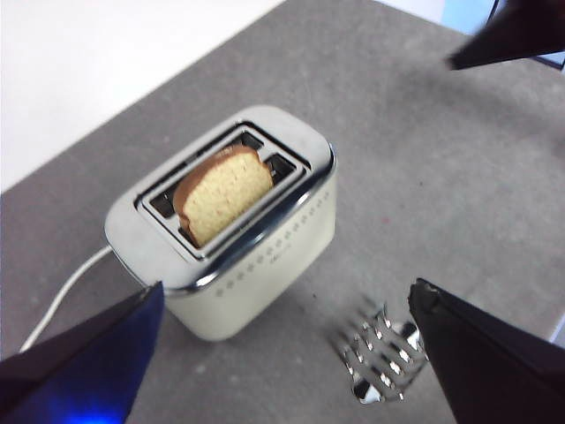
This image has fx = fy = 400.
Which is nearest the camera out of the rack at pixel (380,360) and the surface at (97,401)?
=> the surface at (97,401)
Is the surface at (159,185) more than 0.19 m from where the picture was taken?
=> yes
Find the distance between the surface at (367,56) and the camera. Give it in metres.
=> 0.809 m
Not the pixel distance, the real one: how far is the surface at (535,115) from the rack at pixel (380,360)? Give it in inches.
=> 19.8 in
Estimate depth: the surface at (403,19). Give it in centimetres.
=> 86.6 cm
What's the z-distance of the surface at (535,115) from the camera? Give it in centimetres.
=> 68.7 cm
